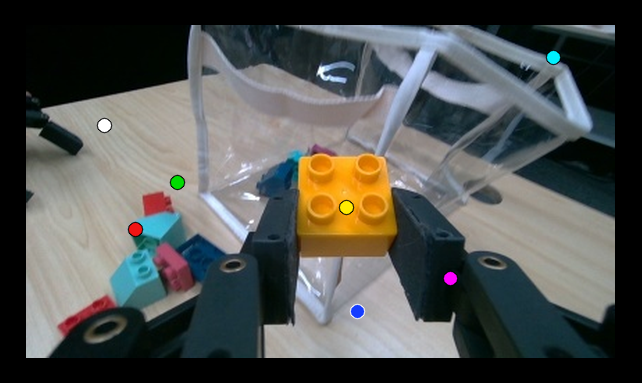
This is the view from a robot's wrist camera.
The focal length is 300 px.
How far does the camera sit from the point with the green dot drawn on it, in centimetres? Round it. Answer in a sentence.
The estimated depth of the point with the green dot drawn on it from the camera is 35 cm.
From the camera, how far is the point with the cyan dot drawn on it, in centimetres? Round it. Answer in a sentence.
Judging by eye, the point with the cyan dot drawn on it is 150 cm from the camera.
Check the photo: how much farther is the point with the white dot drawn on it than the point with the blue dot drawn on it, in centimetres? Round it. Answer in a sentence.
Seen from the camera, the point with the white dot drawn on it lies further off than the point with the blue dot drawn on it by about 18 cm.
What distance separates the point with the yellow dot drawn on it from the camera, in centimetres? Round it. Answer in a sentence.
Judging by eye, the point with the yellow dot drawn on it is 10 cm from the camera.
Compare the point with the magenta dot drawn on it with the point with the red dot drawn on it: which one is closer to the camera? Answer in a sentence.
Comparing the point with the magenta dot drawn on it with the point with the red dot drawn on it, the nearer to the camera is the point with the magenta dot drawn on it.
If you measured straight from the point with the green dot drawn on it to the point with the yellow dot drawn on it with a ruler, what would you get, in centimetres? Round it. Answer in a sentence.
Measured in 3D, the distance from the point with the green dot drawn on it to the point with the yellow dot drawn on it is 31 cm.
